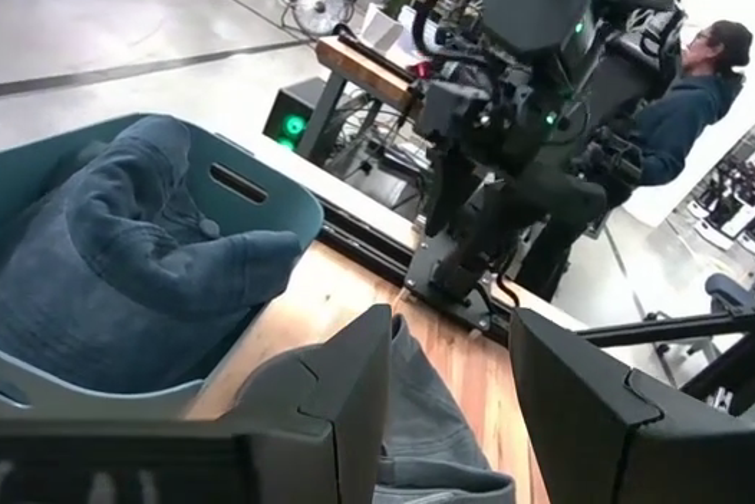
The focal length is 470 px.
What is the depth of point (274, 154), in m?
0.739
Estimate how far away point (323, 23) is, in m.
4.320
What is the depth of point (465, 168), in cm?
42.7
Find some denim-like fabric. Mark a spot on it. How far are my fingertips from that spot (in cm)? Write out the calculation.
Where the fingertips would meet: at (461, 330), depth: about 11.0 cm
Denim-like fabric: at (106, 289), depth: about 27.0 cm
Ahead = object depth - fingertip depth = 27.0 - 11.0 = 16.0 cm
Right of the fingertips: about -19.3 cm
Down from the fingertips: about 0.4 cm
Straight-line distance = sqrt(ahead^2 + right^2 + down^2) = sqrt(16.0^2 + (-19.3)^2 + 0.4^2) = 25.1 cm
